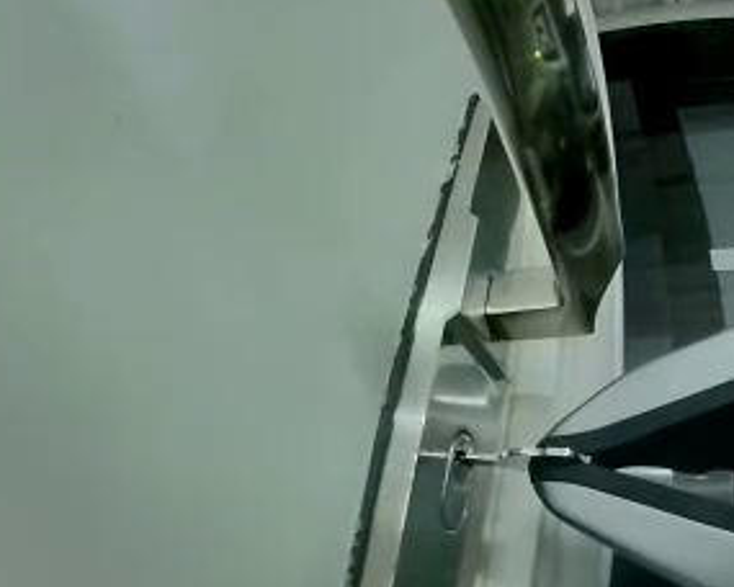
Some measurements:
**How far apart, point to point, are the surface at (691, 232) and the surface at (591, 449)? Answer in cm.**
75.0 centimetres

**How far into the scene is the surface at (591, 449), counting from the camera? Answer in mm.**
97 millimetres

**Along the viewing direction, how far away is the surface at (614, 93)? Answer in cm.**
80.9 centimetres

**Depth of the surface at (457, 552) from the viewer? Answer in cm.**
11.3 centimetres

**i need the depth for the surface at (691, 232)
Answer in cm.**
59.7 centimetres

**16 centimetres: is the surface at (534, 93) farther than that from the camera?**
no

